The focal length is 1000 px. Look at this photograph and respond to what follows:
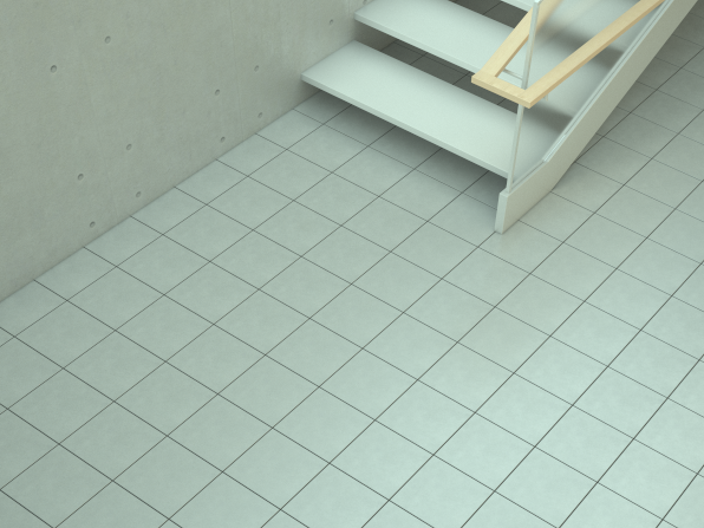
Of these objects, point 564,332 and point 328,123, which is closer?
point 564,332

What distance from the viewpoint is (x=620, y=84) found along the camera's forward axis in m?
5.99

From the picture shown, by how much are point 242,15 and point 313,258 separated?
1286 millimetres

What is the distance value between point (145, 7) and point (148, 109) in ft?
1.51

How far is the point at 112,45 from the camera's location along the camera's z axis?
5117 millimetres

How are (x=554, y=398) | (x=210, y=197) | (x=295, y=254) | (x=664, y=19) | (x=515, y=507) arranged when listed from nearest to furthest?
(x=515, y=507), (x=554, y=398), (x=295, y=254), (x=210, y=197), (x=664, y=19)

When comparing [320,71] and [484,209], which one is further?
[320,71]

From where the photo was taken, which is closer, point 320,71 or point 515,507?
point 515,507

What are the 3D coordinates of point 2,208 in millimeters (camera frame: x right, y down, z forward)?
(-1564, -217, 4900)

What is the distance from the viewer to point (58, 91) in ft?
16.2

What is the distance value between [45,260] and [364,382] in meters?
1.71

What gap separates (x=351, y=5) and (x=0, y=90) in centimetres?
242

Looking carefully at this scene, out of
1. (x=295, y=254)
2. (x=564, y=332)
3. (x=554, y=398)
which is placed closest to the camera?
(x=554, y=398)

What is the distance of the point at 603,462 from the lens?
431cm

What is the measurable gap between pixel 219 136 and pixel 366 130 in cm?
85

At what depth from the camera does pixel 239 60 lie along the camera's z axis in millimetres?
5852

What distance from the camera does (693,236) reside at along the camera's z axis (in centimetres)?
554

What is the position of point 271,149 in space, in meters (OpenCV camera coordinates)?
(-0.44, -0.59, 6.06)

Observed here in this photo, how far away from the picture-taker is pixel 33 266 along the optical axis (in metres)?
5.16

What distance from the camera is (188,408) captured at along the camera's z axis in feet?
14.9

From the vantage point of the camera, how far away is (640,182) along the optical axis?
19.4ft

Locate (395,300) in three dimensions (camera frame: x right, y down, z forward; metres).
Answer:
(0.21, 0.18, 5.11)

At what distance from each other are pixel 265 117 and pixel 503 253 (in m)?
1.66
